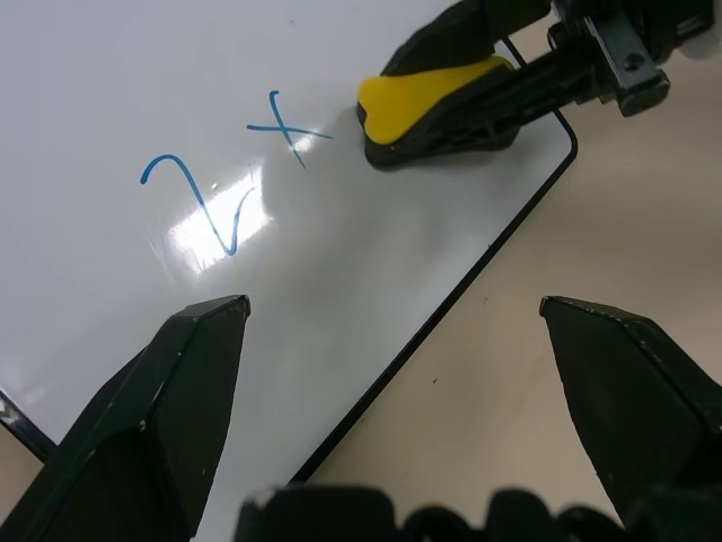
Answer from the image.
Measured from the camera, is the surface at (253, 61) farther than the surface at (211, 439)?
yes
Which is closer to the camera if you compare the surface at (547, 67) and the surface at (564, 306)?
surface at (564, 306)
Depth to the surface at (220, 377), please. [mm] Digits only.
83
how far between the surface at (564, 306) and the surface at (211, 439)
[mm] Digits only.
76
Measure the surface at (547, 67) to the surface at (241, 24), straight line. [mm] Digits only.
123
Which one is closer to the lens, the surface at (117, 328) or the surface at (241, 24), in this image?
surface at (117, 328)
